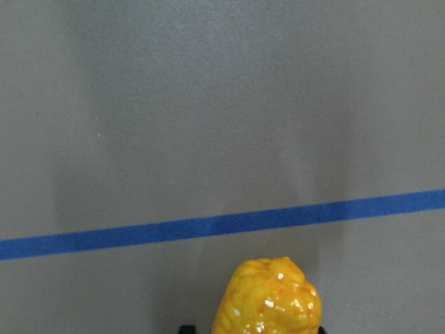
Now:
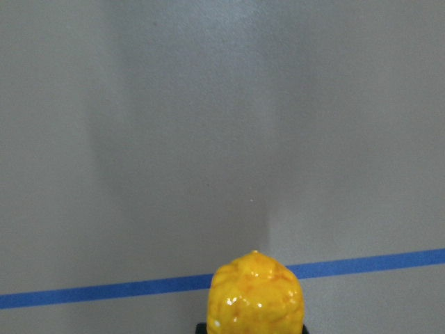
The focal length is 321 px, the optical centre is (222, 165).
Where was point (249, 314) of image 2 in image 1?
moved
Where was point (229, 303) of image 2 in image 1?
moved
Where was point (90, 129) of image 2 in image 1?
out of view
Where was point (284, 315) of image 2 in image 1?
moved
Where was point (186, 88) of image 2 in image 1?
out of view
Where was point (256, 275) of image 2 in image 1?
moved
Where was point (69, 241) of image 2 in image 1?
out of view
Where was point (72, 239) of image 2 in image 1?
out of view
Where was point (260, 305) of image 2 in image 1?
moved
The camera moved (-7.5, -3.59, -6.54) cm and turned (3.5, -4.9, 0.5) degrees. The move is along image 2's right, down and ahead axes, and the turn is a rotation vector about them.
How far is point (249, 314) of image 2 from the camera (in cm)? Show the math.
Same point in image 1: it moved, so can't triangulate
Depth by eye: about 13.8 cm
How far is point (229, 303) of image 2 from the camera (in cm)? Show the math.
Same point in image 1: it moved, so can't triangulate
Depth by eye: about 14.2 cm
